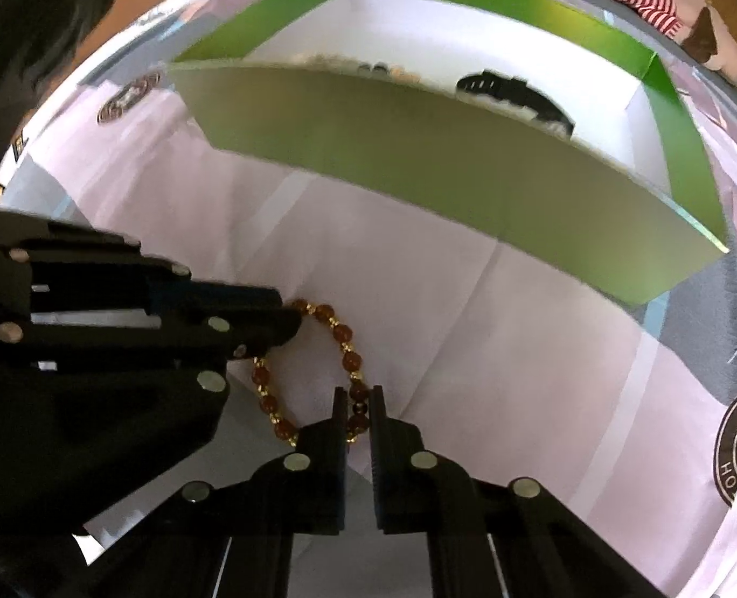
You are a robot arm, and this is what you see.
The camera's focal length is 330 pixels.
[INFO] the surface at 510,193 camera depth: 119 millimeters.
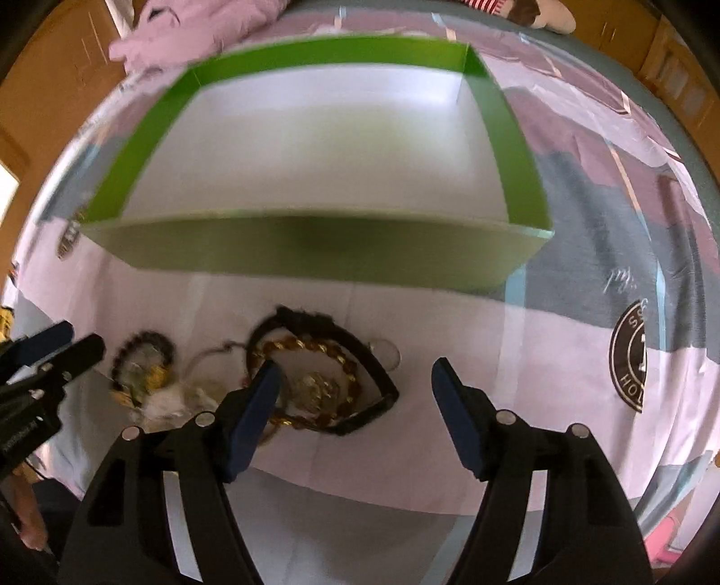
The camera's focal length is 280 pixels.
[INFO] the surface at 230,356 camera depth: 154 millimeters.
